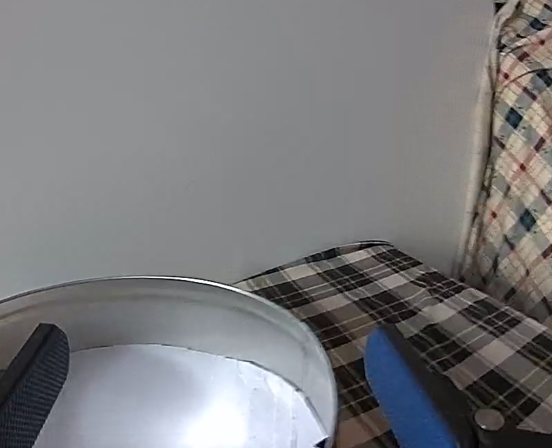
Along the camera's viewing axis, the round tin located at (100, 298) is 28.8 centimetres out.
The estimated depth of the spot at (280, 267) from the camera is 43.6 centimetres.
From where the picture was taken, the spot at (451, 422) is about 7.1 centimetres away.
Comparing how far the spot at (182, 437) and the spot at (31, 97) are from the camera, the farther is the spot at (31, 97).
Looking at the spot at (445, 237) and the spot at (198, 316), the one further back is the spot at (445, 237).
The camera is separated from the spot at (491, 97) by 51.3 centimetres.
